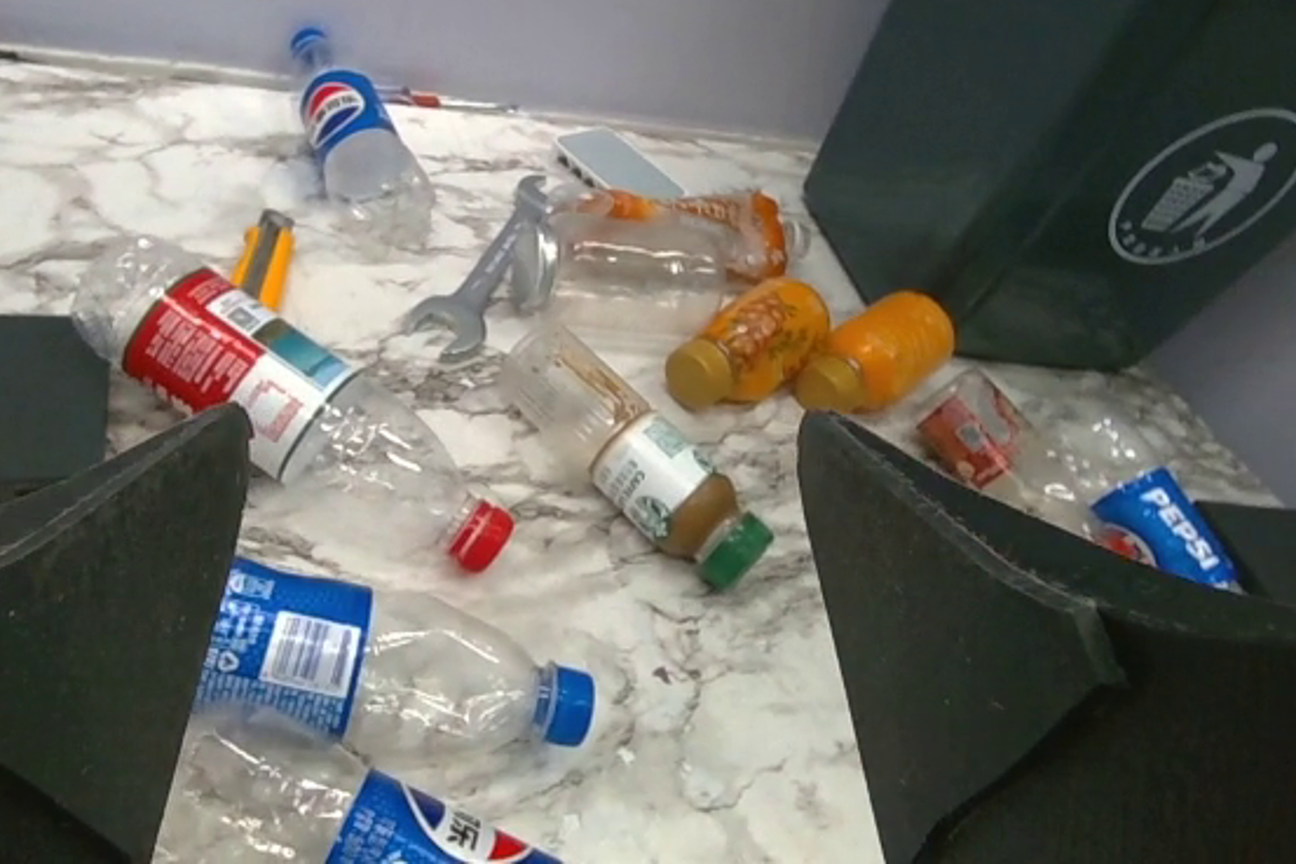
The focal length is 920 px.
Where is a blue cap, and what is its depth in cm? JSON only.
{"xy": [565, 694], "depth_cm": 36.8}
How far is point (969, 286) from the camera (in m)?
0.654
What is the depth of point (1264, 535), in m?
0.628
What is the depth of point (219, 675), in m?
0.329
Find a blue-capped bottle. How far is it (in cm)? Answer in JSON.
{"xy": [378, 183], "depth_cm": 60.3}
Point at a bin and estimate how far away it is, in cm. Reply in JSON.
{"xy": [1065, 151], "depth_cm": 57.2}
